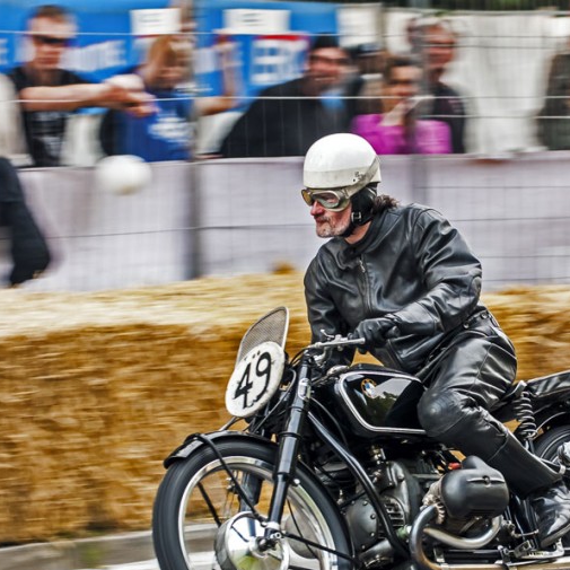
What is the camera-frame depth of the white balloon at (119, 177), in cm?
1861.2
